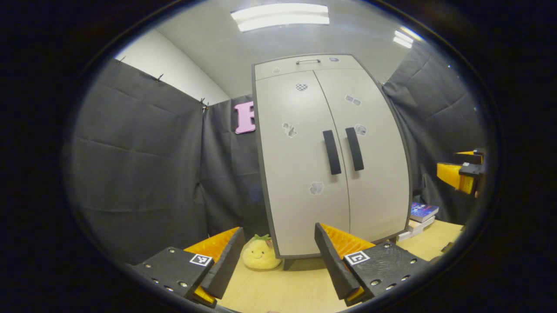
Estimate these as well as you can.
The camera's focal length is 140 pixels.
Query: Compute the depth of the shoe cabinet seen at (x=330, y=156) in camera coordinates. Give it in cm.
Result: 38.5
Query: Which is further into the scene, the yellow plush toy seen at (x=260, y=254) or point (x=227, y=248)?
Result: yellow plush toy seen at (x=260, y=254)
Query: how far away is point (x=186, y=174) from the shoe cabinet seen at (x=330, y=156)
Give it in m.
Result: 0.956
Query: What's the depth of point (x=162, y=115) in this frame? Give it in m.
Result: 0.679
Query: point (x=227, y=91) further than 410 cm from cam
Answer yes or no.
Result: no
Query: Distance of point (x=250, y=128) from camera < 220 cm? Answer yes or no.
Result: yes
